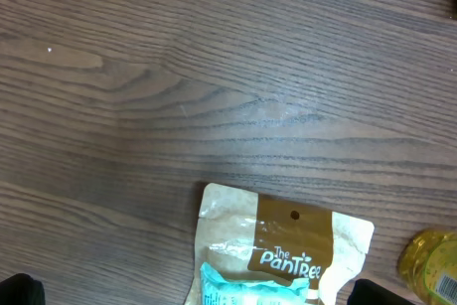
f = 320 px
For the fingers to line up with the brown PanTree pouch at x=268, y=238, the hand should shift 6 centimetres right.
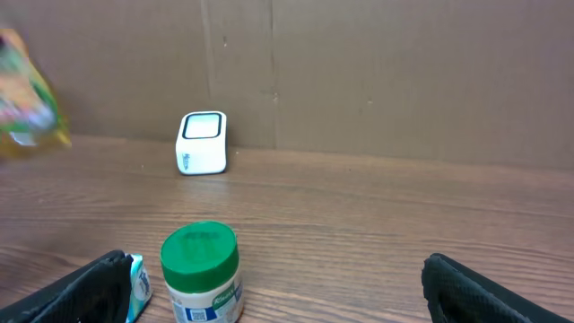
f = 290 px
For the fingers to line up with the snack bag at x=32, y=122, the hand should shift 23 centimetres left.
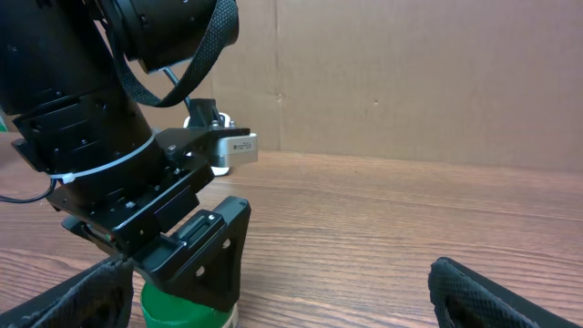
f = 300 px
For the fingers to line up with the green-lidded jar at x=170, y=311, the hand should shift 9 centimetres left.
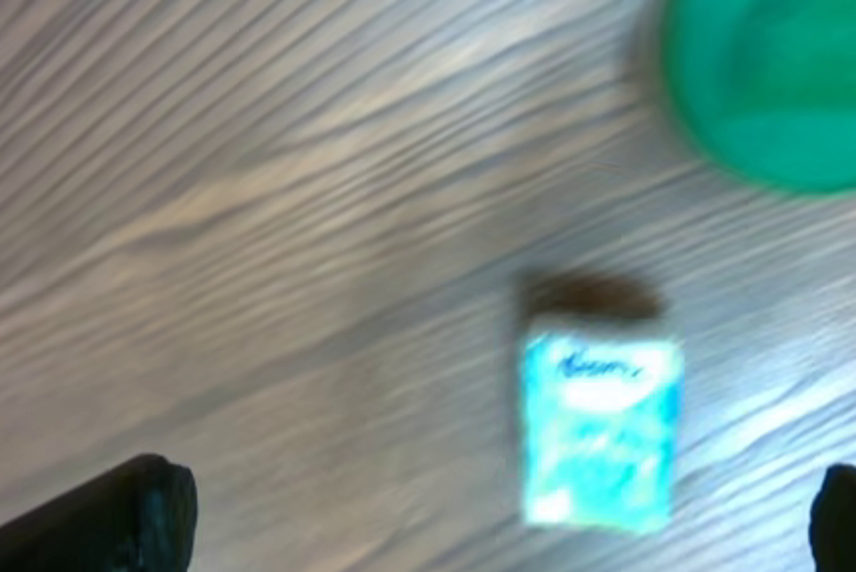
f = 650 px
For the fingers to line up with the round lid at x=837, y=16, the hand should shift 7 centimetres right.
